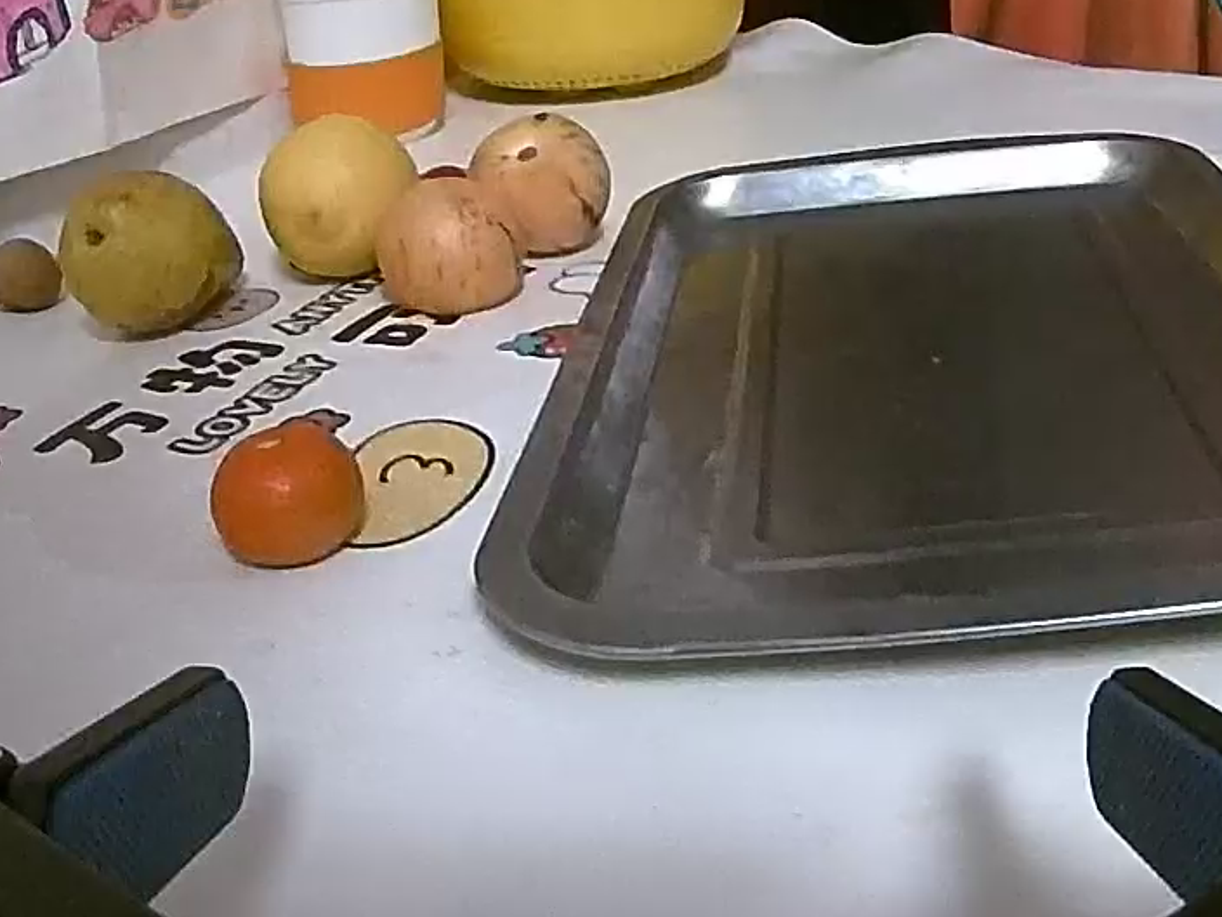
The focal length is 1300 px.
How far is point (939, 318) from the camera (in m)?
0.37
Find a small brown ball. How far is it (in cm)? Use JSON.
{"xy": [21, 271], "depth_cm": 43.0}
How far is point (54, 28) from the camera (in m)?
0.48
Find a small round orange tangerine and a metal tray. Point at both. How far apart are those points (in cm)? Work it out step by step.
Small round orange tangerine: pixel (282, 490), depth ~ 26.3 cm
Metal tray: pixel (976, 388), depth ~ 32.2 cm
Gap across the image ~ 16.0 cm
Depth gap = 32.2 - 26.3 = 5.9 cm
Total distance = sqrt(gap across the image**2 + depth gap**2) = sqrt(16.0**2 + 5.9**2) = 17.1 cm
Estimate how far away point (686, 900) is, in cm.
17.8
